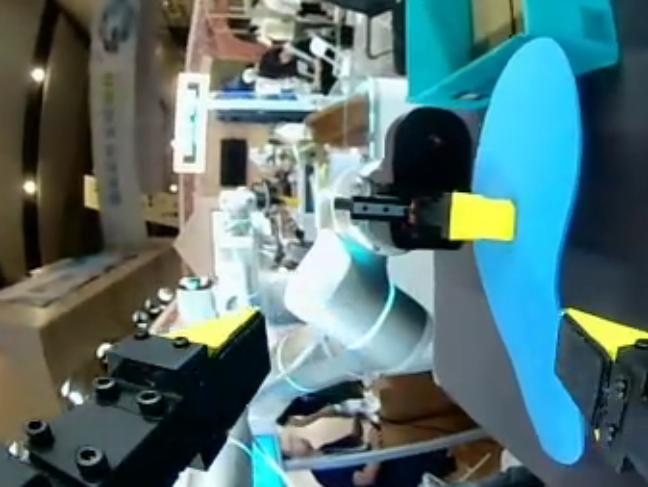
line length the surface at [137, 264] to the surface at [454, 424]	5.83 metres
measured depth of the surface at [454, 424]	1.95 metres
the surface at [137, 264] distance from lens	6.34 metres
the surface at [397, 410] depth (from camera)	1.94 metres
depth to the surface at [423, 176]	0.30 metres
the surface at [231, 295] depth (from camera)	1.87 metres
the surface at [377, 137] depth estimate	1.37 metres
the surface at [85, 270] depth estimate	5.83 metres
